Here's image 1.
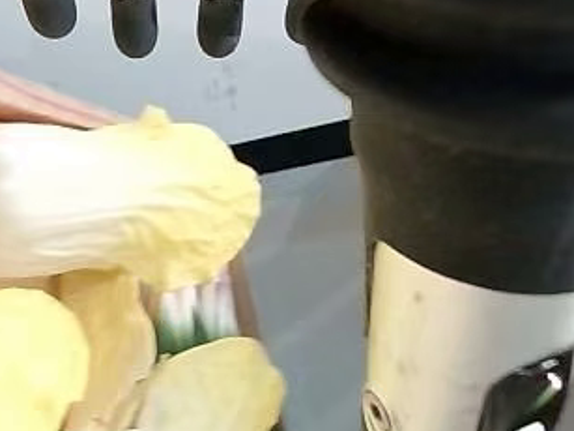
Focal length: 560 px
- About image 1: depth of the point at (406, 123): 6.6 cm
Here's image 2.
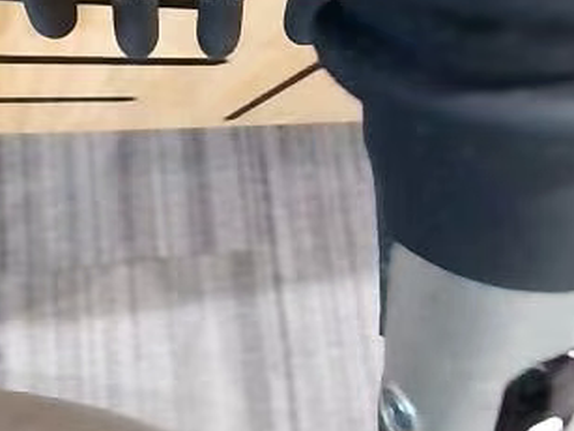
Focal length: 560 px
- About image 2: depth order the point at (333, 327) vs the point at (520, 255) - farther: the point at (333, 327)
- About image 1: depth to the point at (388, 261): 8.3 cm
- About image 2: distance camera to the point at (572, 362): 8.9 cm
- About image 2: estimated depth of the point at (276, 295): 74.4 cm
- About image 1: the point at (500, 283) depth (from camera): 7.6 cm
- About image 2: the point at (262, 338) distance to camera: 72.8 cm
